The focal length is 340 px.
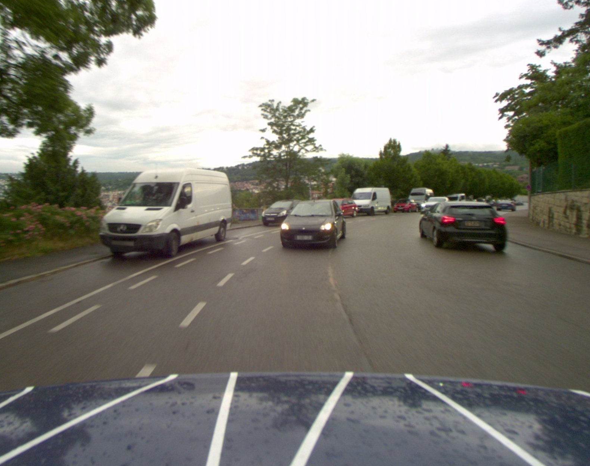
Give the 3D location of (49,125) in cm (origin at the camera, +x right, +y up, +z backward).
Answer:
(-757, 326, -908)

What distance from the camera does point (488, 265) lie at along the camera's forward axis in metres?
9.76

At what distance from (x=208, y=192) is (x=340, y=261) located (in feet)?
16.0

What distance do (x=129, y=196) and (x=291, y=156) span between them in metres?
21.9

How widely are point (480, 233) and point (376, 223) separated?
12.8 metres

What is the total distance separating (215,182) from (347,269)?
19.1ft

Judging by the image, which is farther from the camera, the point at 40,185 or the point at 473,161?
the point at 473,161

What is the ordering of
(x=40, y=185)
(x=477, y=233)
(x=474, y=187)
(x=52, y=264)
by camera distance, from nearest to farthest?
(x=52, y=264)
(x=477, y=233)
(x=40, y=185)
(x=474, y=187)

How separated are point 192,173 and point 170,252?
9.30 ft

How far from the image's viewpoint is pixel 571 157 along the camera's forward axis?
16.4 m

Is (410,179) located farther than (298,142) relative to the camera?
Yes

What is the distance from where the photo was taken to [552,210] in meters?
17.2

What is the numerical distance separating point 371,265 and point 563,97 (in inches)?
797

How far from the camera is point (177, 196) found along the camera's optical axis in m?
9.13

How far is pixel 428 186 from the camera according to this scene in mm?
54474

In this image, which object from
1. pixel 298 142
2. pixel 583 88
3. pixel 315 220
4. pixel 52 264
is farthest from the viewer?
pixel 298 142

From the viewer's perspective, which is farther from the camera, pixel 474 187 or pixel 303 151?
pixel 474 187

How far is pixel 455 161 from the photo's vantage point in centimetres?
6052

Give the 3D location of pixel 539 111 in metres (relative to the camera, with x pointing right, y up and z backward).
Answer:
(14.67, 7.64, -23.47)

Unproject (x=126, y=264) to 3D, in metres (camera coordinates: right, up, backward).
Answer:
(-4.51, -0.85, -8.50)

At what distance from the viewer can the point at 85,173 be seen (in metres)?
18.7

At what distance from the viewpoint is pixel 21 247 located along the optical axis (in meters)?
7.95

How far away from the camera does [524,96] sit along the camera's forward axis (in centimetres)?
2342
